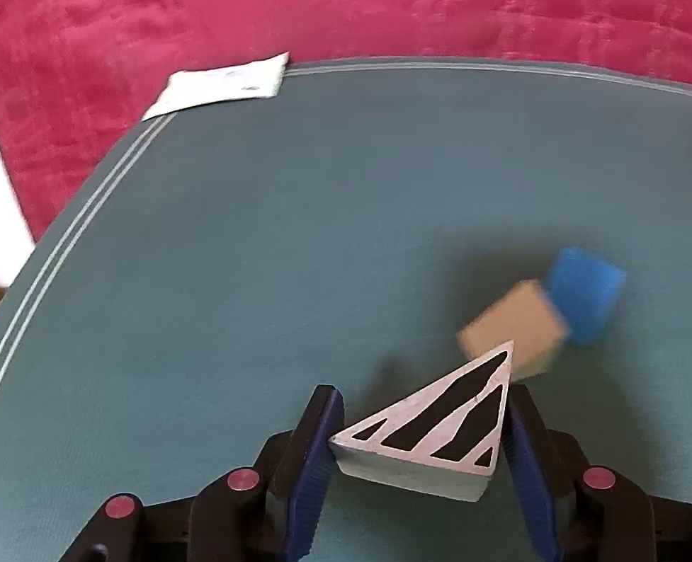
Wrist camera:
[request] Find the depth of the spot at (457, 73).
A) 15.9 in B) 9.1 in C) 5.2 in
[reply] A
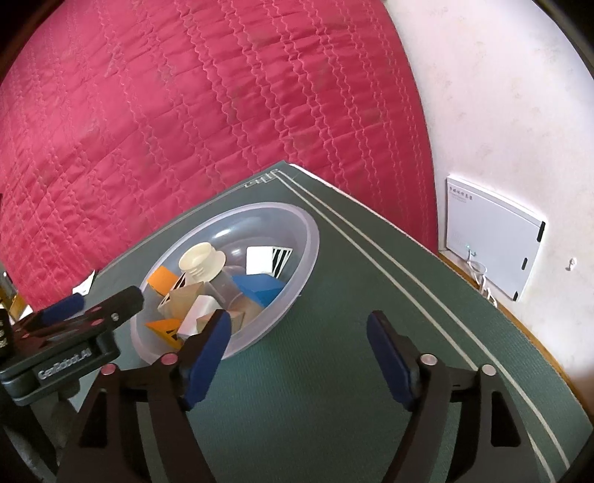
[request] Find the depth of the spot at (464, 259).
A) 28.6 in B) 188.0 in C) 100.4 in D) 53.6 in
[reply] A
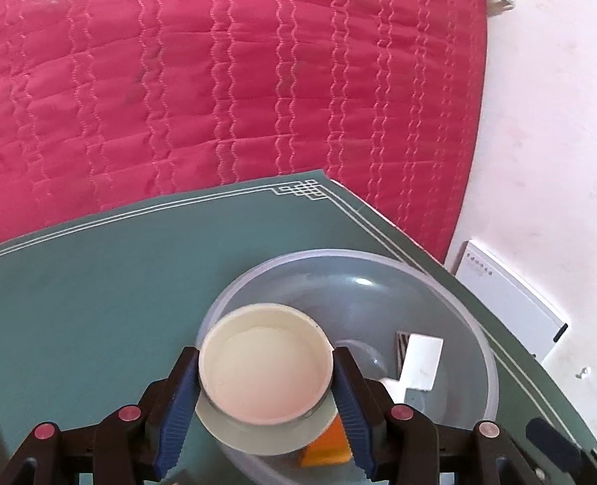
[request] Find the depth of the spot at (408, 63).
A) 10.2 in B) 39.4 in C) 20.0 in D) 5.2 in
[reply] C
